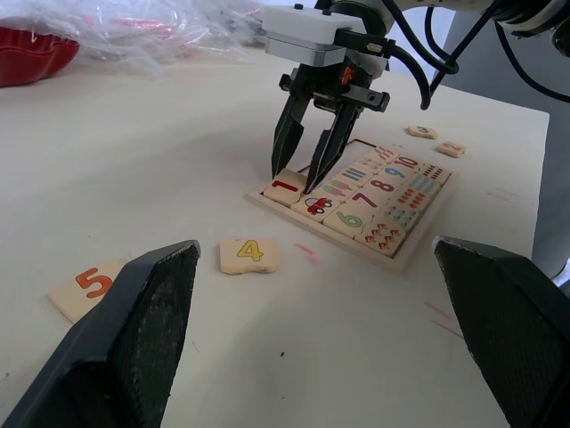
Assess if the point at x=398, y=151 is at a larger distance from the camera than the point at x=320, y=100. yep
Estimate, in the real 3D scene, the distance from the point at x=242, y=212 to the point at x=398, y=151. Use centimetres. My estimate is 23.4 centimeters.
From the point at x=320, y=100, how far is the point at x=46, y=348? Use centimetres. About 24.6 centimeters.
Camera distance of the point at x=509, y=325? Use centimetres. It's 7.0 centimeters away.
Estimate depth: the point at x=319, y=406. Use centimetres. The camera is 14.9 centimeters from the point at x=319, y=406.
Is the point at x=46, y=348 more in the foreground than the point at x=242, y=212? yep
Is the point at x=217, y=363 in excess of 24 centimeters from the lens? nope
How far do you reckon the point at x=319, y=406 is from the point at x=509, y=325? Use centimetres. Estimated: 10.3 centimeters.
